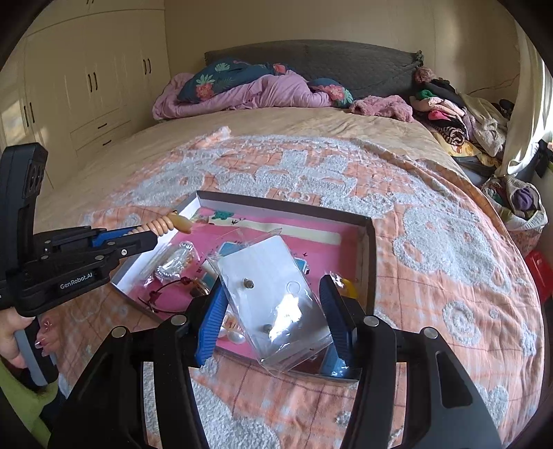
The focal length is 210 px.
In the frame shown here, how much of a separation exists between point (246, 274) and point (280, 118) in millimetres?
1054

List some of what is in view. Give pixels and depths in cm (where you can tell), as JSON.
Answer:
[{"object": "bed", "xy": [432, 242], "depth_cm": 28.9}, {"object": "clear earring packet", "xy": [277, 304]}]

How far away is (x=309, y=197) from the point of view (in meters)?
0.401

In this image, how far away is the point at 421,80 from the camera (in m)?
1.119

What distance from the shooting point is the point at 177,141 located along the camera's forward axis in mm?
841

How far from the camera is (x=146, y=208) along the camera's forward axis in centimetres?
37.7

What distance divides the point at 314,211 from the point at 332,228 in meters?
0.038

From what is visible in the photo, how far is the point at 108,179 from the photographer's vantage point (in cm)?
59.9

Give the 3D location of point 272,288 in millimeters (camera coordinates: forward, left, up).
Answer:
(110, 1, -33)

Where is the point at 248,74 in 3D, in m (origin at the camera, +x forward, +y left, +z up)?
(1.230, 0.187, 1.092)

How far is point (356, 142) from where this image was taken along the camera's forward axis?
63.3cm

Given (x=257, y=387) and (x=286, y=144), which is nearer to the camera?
(x=257, y=387)

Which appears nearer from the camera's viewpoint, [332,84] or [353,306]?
[353,306]

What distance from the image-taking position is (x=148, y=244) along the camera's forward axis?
16.9 cm

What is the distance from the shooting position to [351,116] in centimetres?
103.8

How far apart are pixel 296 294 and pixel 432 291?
232 millimetres

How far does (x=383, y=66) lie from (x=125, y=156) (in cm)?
200.7

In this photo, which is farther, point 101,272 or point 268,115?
point 268,115
